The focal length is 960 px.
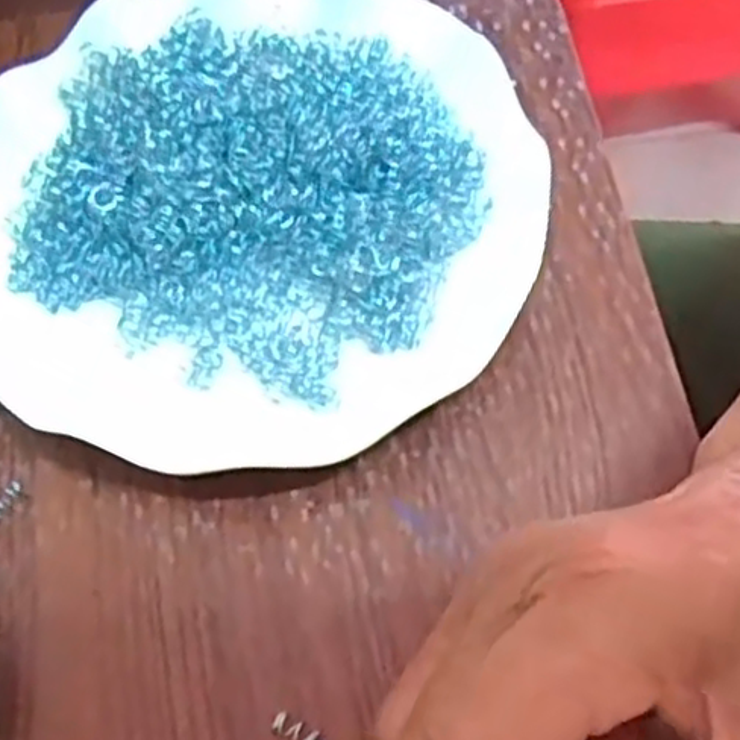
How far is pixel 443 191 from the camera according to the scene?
0.305 meters

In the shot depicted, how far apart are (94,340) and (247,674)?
113 mm

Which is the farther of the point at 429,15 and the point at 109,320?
the point at 429,15

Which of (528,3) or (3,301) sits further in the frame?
(528,3)

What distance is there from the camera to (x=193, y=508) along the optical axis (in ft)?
0.939

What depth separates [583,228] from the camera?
1.070 ft

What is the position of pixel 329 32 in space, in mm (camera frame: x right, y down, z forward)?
(-14, -116, 334)

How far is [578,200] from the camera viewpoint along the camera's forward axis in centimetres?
33.0

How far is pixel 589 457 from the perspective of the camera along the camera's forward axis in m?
0.291

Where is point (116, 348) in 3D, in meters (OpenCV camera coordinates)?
(-0.079, -0.007, 0.297)

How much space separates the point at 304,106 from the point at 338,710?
0.607 feet

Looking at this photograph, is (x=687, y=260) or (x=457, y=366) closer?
(x=457, y=366)

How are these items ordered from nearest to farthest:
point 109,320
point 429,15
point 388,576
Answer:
point 388,576, point 109,320, point 429,15

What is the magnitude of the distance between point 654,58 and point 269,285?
70.8 cm

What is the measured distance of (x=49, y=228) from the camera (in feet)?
0.977

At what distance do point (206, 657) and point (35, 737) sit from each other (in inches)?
1.98

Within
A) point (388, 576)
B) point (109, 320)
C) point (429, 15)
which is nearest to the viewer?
point (388, 576)

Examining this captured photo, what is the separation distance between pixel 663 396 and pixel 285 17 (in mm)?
181

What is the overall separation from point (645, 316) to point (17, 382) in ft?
0.637

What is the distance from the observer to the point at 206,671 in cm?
26.1

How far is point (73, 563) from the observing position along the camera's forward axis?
0.905 ft

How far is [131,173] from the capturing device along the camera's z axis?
0.973 feet

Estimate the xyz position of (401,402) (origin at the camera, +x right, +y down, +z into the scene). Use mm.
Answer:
(9, 9, 274)
